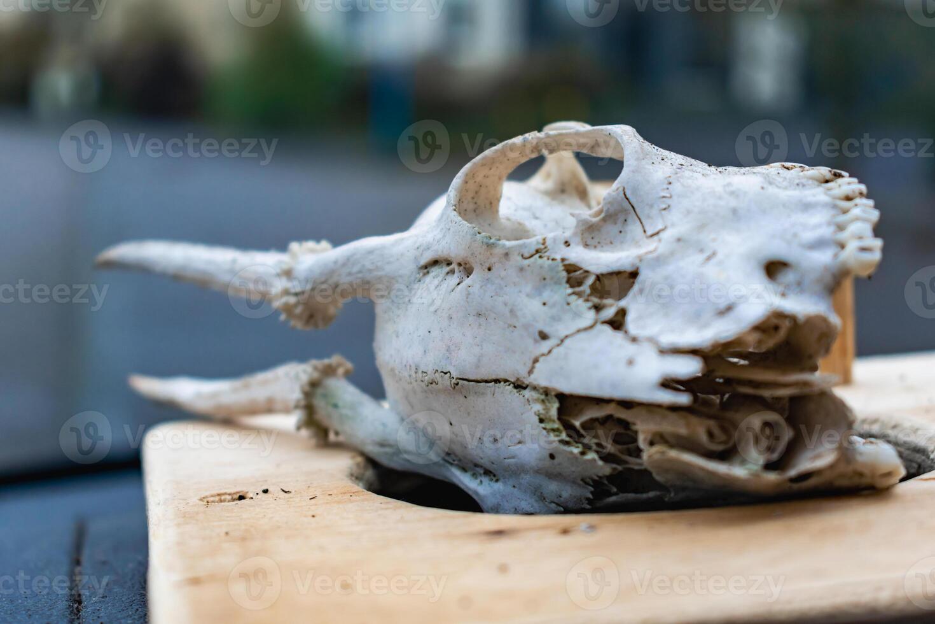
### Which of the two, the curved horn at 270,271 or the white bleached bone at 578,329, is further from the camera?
the curved horn

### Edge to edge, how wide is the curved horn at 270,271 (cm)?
~2.3 cm

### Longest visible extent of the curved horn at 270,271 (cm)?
~10.0 cm

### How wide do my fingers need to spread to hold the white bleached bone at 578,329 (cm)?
~11.3 cm

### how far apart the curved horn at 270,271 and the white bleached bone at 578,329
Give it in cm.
~13.0 cm

